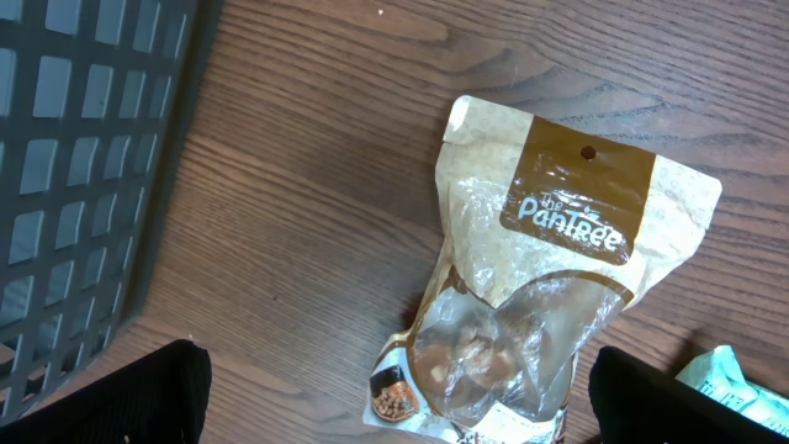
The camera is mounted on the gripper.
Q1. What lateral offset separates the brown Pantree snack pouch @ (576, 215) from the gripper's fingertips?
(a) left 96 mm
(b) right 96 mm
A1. b

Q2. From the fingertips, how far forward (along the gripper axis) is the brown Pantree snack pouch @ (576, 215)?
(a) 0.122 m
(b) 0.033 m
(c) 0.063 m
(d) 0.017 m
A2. a

